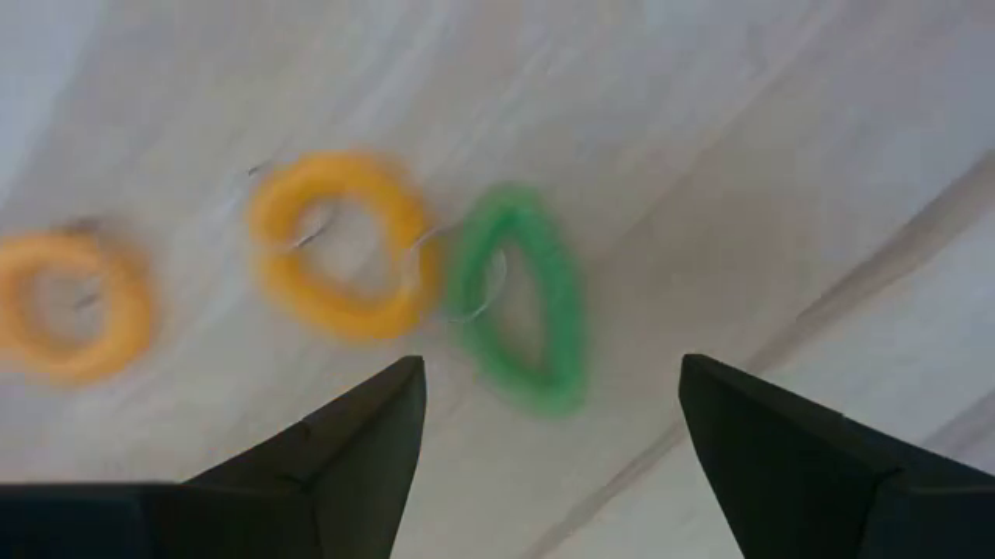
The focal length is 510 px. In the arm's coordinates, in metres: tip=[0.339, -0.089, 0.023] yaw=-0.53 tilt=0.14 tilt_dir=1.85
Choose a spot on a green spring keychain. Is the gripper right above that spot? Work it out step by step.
Green spring keychain: at (521, 298)
Spot straight below the gripper: (549, 337)
Error right in the picture ≈ -0.008 m
Error up in the picture ≈ 0.009 m
Picture right, in the arm's axes = (cos(yaw), sin(yaw)) = (cos(-0.53), sin(-0.53)) = (0.863, -0.506)
Picture up, in the arm's axes = (-sin(yaw), cos(yaw)) = (0.506, 0.863)
Move = error right × picture right + error up × picture up = -0.008 × (0.863, -0.506) + 0.009 × (0.506, 0.863) = (-0.002, 0.012) m
Goal = tip + move = (0.339, -0.089) + (-0.002, 0.012) = (0.337, -0.077) m
Length of the move = √((-0.002)² + 0.012²) = 0.012 m
Lined up (within 0.02 m)? 0.012 < 0.02, so yes
